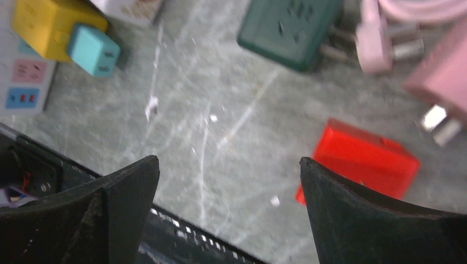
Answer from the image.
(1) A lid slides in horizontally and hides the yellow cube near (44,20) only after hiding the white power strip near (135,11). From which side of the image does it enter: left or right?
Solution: Right.
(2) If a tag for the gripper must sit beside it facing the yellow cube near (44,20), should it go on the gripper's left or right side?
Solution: Left.
